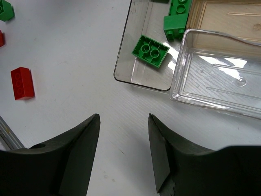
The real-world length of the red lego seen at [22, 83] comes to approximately 2.6 inches.
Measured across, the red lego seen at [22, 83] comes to 1.5 inches.
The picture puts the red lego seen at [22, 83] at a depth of 12.7 inches.
